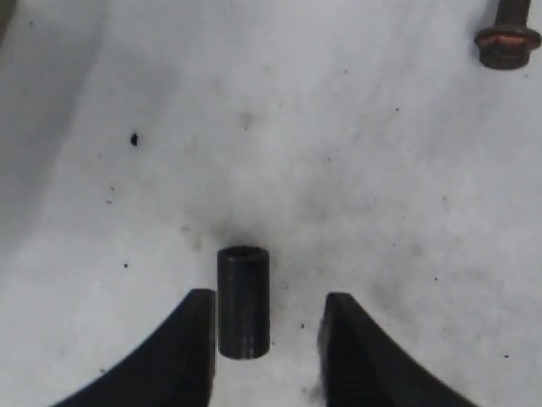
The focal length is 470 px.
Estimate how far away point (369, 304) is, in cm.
18.5
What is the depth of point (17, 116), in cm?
16.0
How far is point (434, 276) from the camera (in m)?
0.186
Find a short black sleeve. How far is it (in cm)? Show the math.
Pixel: (244, 301)
Opposite edges: (243, 245), (243, 359)
Apparent size = 359 - 245 = 114 px
True size ≈ 3.9 cm
Depth = focal length · true size / apparent size = 470 · 3.9 / 114 = 16.1 cm
